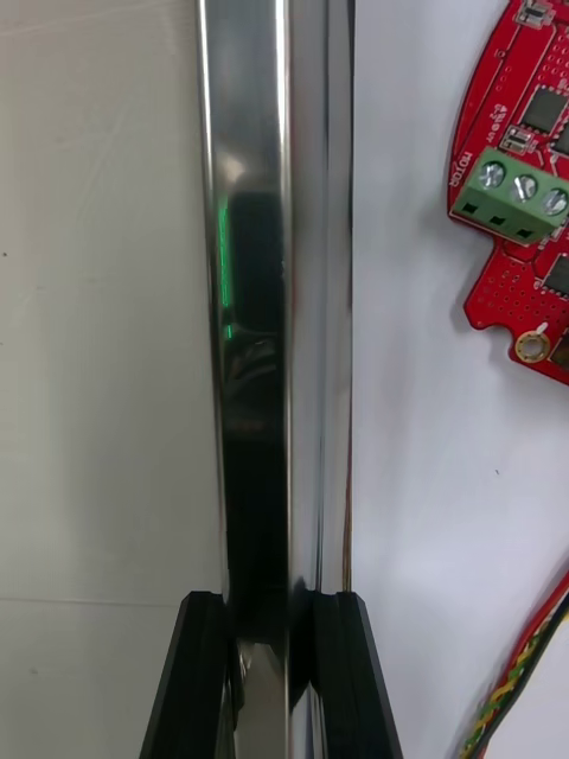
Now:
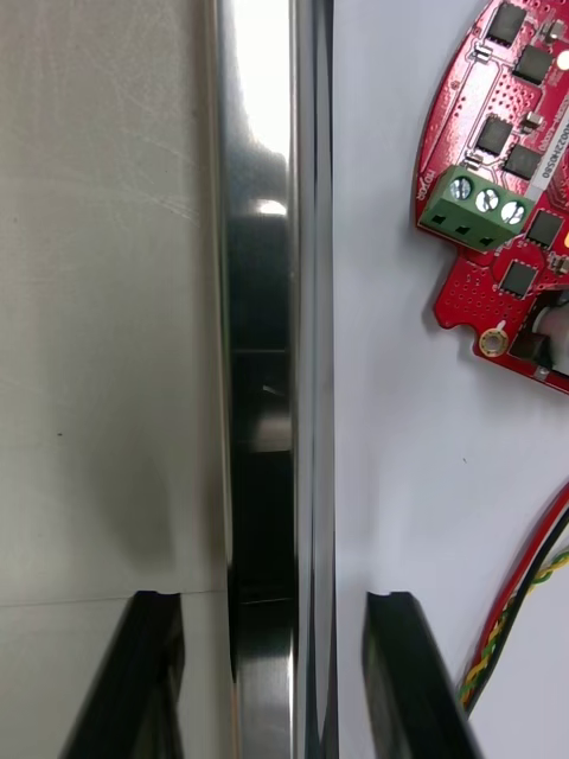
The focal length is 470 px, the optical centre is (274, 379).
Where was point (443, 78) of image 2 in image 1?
moved
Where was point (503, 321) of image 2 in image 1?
moved
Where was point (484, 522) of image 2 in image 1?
out of view
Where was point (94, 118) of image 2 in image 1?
out of view
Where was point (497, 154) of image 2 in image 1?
moved
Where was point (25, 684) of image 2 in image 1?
out of view
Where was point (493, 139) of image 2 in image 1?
moved
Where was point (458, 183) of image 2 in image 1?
moved
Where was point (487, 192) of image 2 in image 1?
moved
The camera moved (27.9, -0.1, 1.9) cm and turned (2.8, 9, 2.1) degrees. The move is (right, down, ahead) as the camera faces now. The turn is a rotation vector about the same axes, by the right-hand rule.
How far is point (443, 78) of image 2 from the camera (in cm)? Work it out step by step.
Match in image 1: it moved, so can't triangulate
Depth: about 9.4 cm
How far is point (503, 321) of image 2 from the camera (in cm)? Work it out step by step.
Match in image 1: it moved, so can't triangulate
Depth: about 10.6 cm
